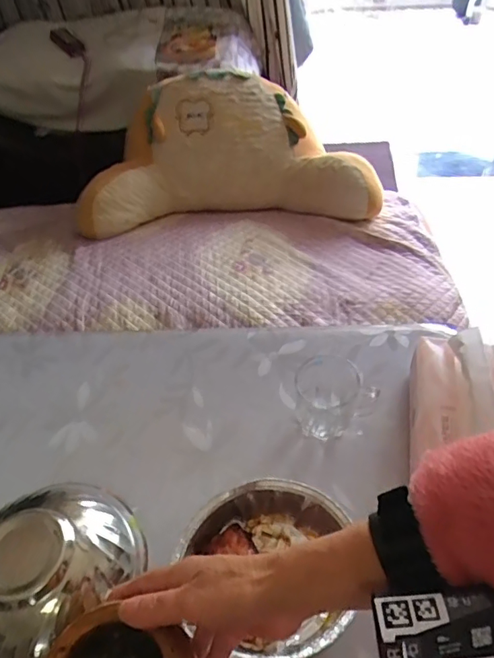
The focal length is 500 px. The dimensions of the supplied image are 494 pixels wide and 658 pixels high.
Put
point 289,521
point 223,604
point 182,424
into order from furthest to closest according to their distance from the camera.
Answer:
point 182,424, point 289,521, point 223,604

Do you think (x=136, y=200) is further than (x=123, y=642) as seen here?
Yes

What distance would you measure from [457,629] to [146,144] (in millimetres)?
1287

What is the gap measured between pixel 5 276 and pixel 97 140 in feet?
1.925

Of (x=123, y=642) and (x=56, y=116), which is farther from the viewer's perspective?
(x=56, y=116)

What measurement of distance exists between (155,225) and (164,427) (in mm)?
845

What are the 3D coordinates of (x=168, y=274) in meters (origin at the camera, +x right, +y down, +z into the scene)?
(-0.184, -0.129, 1.166)

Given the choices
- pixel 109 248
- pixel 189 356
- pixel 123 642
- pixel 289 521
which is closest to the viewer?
pixel 123 642

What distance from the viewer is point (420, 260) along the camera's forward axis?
122.7cm

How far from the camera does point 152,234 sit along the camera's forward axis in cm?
132.5

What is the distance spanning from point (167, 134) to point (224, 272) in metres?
0.432

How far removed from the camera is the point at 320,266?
3.866 ft

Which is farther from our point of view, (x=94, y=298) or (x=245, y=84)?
(x=245, y=84)

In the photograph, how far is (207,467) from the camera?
59.9 centimetres

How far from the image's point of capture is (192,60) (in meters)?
1.450

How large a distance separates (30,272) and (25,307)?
0.440ft

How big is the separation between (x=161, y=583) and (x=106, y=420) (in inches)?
12.50

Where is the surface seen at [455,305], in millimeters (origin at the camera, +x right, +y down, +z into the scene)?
(465, -53, 1107)

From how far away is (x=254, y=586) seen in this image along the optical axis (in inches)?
12.69

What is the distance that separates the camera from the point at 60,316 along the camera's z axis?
110.7 centimetres

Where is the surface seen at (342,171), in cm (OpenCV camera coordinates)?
(24.7, -41.0, 128.7)

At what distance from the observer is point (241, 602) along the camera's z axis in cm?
32.2

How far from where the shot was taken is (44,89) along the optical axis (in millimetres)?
1483
